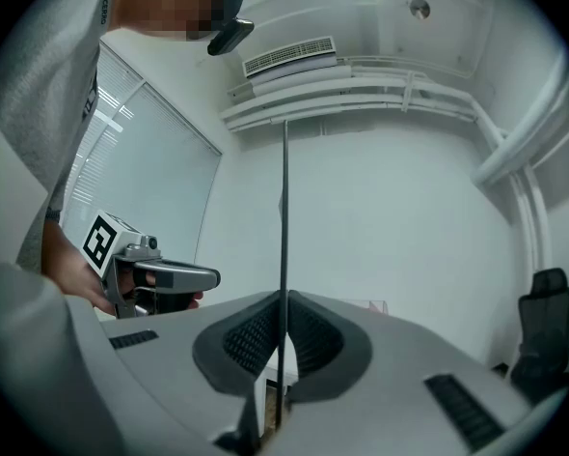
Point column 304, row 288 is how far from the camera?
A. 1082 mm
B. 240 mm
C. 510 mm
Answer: A
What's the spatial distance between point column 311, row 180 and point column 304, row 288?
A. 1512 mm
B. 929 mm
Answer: B
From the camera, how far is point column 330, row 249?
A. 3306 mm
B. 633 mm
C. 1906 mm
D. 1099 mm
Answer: D
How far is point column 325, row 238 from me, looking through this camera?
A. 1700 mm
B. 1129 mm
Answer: B
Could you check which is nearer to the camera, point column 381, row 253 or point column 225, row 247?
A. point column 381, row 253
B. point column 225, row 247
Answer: A
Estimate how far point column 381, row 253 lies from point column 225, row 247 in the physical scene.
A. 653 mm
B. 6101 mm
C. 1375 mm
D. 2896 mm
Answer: C
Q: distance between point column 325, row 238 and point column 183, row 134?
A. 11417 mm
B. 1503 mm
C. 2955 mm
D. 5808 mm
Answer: B
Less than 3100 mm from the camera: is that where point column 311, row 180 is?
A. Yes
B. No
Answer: A
